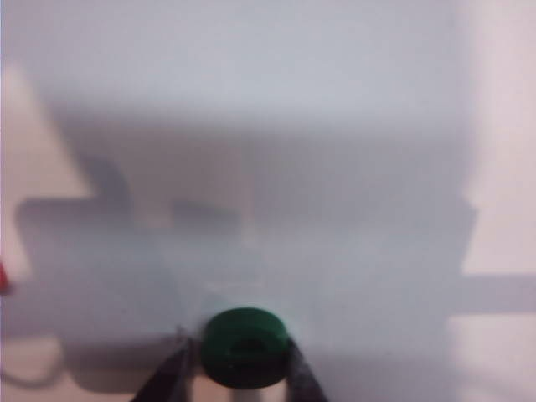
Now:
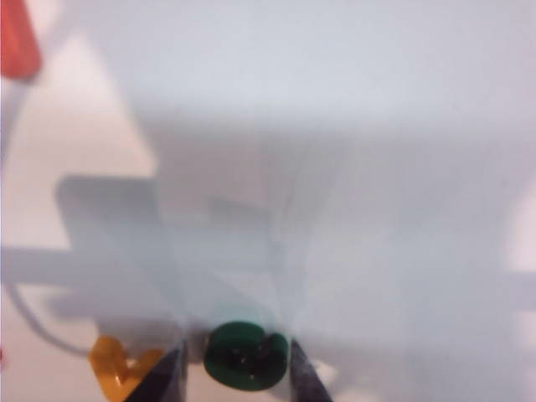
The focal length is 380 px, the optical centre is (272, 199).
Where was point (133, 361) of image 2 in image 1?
out of view
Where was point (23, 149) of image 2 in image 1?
out of view
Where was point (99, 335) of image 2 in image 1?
out of view
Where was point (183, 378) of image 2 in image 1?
on the gripper
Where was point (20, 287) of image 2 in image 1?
out of view
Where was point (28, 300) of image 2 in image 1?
out of view
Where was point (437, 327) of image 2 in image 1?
out of view
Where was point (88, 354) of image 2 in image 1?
out of view
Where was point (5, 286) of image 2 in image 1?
out of view
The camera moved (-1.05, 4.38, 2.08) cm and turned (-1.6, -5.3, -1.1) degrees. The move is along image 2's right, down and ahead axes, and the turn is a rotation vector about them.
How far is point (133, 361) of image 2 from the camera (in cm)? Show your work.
Match in image 1: out of view, so can't triangulate
Depth by eye ≈ 11.5 cm
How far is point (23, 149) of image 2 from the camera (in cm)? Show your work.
Match in image 1: out of view, so can't triangulate
Depth by eye ≈ 8.3 cm
